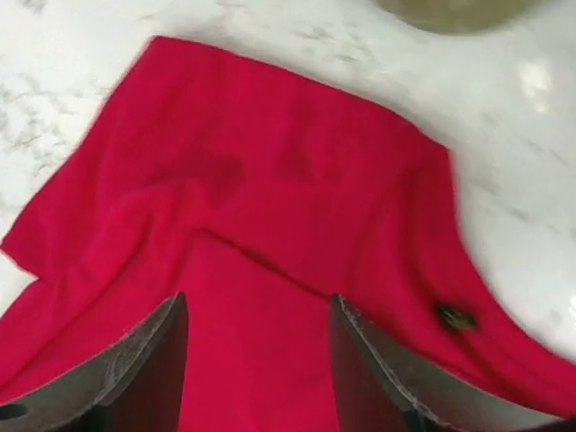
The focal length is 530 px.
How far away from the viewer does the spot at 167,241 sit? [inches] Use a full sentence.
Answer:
Looking through the camera, the spot at 167,241 is about 12.6 inches away.
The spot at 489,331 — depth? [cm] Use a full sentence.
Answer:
The spot at 489,331 appears at a camera distance of 24.5 centimetres.
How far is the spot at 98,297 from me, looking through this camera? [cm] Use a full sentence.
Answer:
From where the picture was taken, the spot at 98,297 is about 33.9 centimetres away.
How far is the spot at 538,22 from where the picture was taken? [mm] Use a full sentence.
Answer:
Relative to the camera, the spot at 538,22 sits at a depth of 254 millimetres.
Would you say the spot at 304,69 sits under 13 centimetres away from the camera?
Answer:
Nope
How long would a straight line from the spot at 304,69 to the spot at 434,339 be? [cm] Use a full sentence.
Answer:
In the real scene, the spot at 304,69 and the spot at 434,339 are separated by 16.0 centimetres, point to point.
